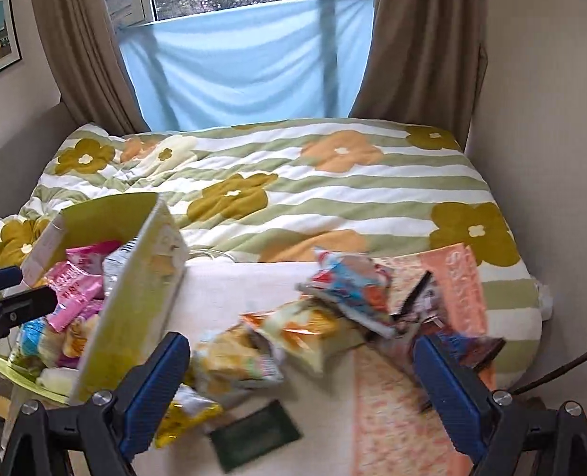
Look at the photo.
Which one is more distant from the lens: the box at (128, 312) or the dark-wrapped packet at (479, 345)?
Answer: box
Which one is more distant from the lens: the point at (319, 24) or the dark green flat packet at (256, 435)?
Answer: point at (319, 24)
Which one is more distant from the lens: the point at (435, 65) or the yellow-and-orange packet at (293, 331)?
Answer: point at (435, 65)
Which one is more distant from the lens: the point at (413, 172) or the point at (159, 330)?
Answer: point at (413, 172)
Which one is more distant from the lens: the point at (528, 200) or the point at (75, 316)?
Answer: point at (528, 200)
What's the depth of the point at (371, 211) in this frame? (in millimetres) Number only.
Answer: 769
Q: distance between the box at (128, 312) and the dark-wrapped packet at (479, 345)? (in millimetres) Number only.
Answer: 383
What's the as-the-crow-flies distance from the dark green flat packet at (256, 435) to the yellow-and-orange packet at (293, 331)? (in millimetres) Number only.
Answer: 132
